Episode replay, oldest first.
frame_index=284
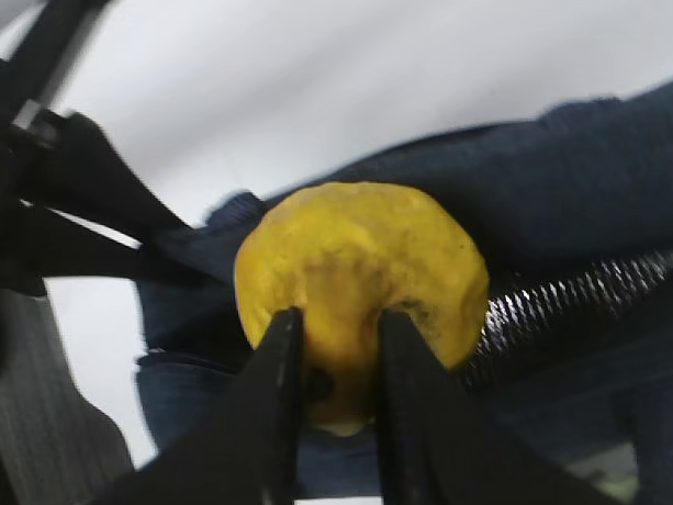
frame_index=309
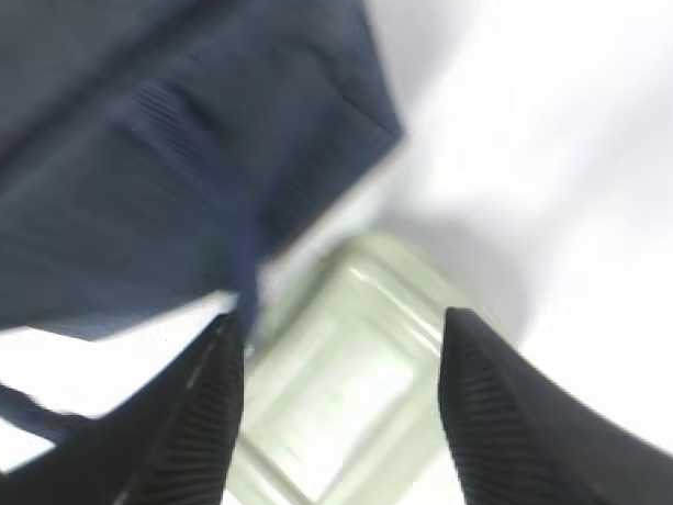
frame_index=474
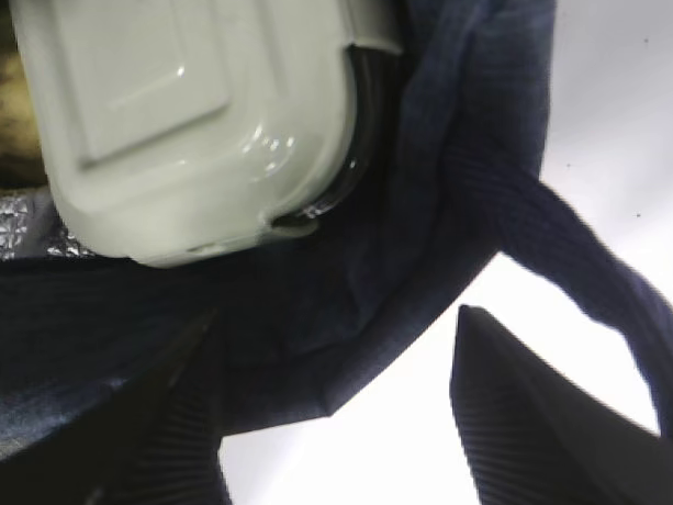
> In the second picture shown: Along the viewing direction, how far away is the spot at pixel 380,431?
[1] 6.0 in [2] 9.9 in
2
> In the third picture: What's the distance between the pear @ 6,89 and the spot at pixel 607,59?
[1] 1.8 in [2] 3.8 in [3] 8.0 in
3
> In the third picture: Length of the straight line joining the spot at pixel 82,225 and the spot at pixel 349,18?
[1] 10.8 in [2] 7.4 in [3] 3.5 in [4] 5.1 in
3
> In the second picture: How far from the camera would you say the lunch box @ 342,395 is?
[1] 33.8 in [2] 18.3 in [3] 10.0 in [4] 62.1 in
3
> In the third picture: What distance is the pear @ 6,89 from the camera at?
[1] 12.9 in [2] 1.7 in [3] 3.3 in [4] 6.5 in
4
